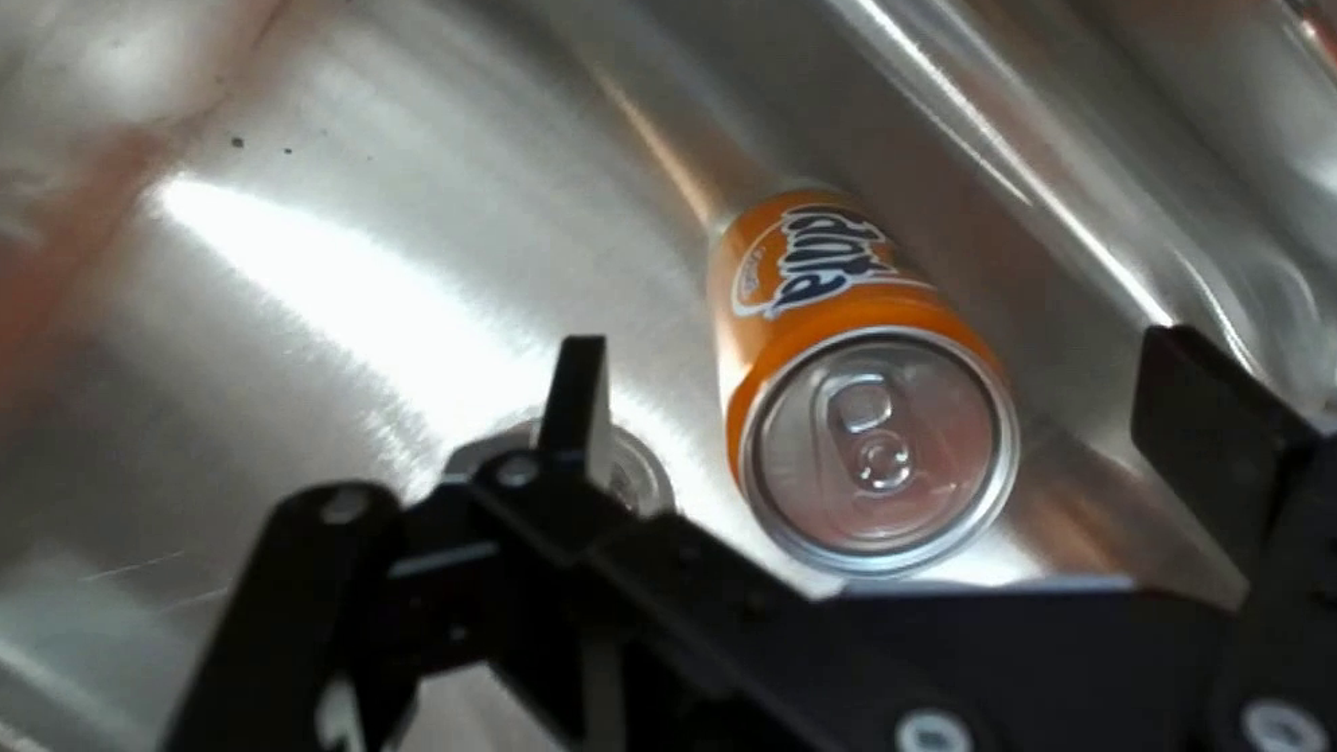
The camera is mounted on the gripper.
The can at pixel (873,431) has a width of 1.9 in.
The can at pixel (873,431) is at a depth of 7.0 in.
